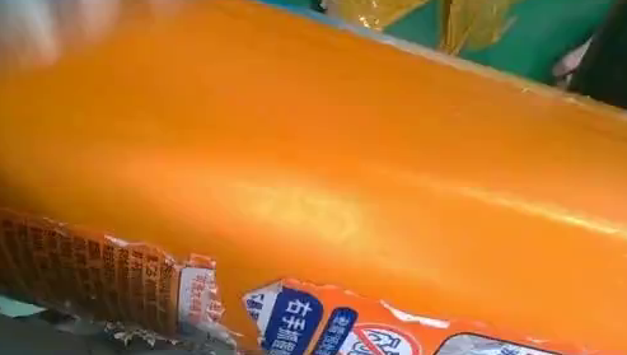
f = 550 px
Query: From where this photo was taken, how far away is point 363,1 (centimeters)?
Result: 36.8 centimeters
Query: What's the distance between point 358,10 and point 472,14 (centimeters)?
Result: 16.2 centimeters
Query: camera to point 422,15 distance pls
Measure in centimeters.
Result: 43.6 centimeters
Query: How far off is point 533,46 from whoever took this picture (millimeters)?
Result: 647 millimeters
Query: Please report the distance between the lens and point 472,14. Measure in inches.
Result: 19.3 inches
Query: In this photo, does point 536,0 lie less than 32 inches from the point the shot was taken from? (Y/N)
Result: Y
